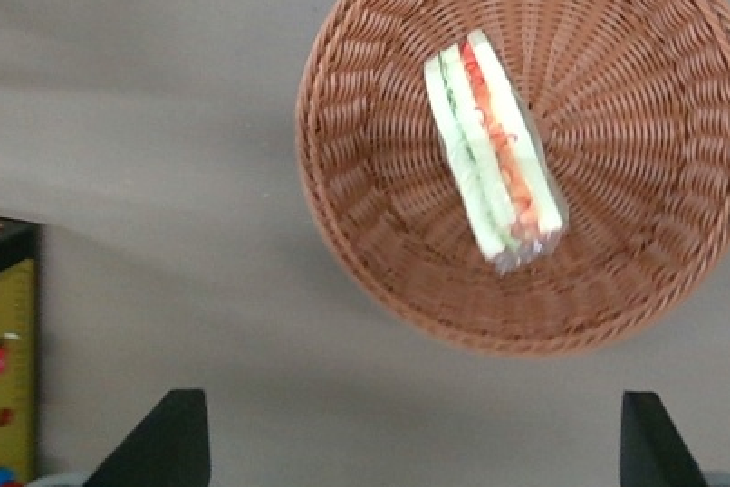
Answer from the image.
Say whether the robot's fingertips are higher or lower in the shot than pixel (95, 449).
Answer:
higher
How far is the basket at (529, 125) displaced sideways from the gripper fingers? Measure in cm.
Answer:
4.7 right
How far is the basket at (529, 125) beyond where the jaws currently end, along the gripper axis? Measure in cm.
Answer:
25.8
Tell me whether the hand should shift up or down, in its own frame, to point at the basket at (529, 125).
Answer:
up
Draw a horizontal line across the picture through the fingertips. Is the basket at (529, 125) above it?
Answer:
yes
